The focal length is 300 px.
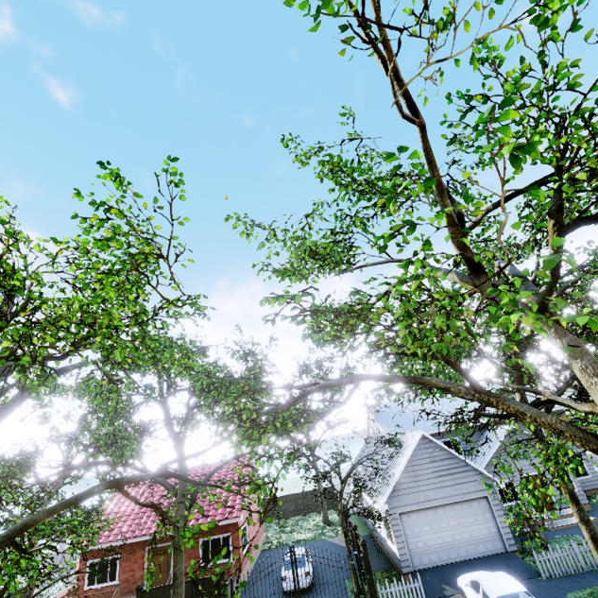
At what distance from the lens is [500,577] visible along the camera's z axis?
1154 cm

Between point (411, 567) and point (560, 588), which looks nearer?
point (560, 588)

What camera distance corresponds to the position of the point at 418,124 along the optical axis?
594 cm

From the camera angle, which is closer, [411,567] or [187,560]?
[411,567]

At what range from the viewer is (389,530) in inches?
665

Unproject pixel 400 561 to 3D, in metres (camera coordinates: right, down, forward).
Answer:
(5.21, 13.52, 15.52)

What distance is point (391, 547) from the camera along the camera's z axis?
16986 millimetres

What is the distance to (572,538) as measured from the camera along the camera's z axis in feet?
54.6

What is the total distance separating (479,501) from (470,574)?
4.24 meters

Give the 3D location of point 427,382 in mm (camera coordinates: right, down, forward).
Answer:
(2790, 1808, 6553)

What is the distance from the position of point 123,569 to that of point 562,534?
26235 millimetres

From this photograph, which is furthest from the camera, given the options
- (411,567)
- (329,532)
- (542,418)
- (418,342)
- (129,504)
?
(329,532)

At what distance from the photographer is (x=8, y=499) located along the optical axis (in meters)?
11.2

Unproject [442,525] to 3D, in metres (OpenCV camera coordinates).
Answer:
(7.66, 12.10, 16.09)

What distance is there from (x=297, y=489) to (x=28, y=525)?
2462 inches

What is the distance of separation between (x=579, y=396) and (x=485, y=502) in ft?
26.4

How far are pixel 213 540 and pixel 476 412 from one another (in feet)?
65.5

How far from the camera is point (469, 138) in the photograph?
20.0 ft

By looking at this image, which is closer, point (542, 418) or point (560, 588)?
point (542, 418)

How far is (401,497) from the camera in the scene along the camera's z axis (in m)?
16.6

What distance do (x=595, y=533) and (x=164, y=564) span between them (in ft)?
73.2

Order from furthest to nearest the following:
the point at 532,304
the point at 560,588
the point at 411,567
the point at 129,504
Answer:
the point at 129,504, the point at 411,567, the point at 560,588, the point at 532,304

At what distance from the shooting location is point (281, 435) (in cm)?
947
